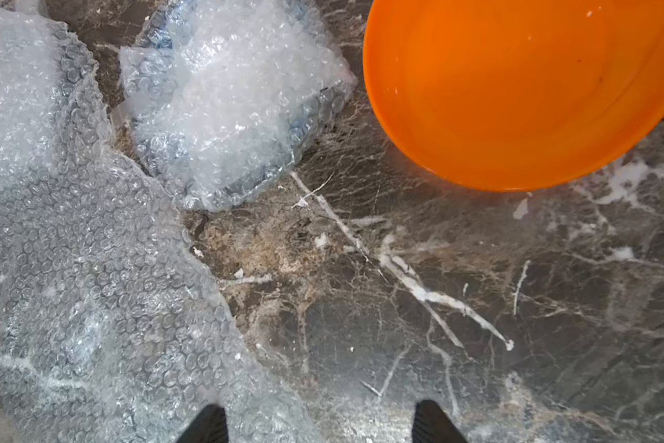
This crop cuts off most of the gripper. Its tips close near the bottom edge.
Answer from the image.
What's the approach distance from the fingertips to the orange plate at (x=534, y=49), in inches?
Along where the gripper points, the separation between its tips and the orange plate at (x=534, y=49) is 5.8 inches.
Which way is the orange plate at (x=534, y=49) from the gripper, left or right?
In this image, the orange plate at (x=534, y=49) sits on the gripper's right.
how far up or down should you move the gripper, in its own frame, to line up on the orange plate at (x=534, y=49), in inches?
The TCP, moving up or down in the end effector's frame to center on the orange plate at (x=534, y=49), needs to go 3.2 inches up.
